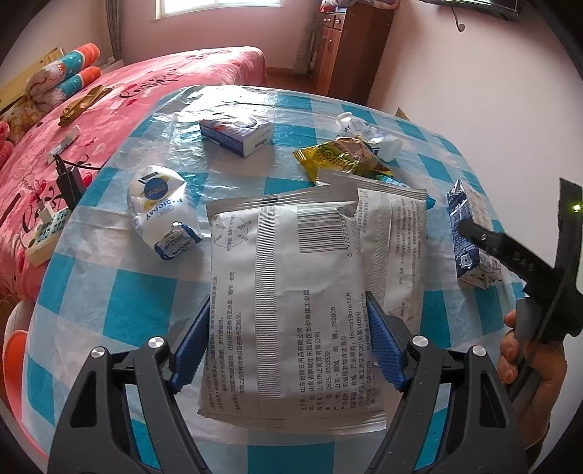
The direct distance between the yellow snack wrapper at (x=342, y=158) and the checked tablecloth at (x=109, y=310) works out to 9.5 inches.
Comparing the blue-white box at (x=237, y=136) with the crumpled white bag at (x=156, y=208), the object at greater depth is the blue-white box.
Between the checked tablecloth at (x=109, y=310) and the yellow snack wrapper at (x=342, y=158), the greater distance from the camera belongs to the yellow snack wrapper.
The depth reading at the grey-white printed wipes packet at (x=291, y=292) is 3.8 inches.
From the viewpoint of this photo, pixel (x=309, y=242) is 4.3 inches away.
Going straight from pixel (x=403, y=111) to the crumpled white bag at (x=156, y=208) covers 48.1 inches.
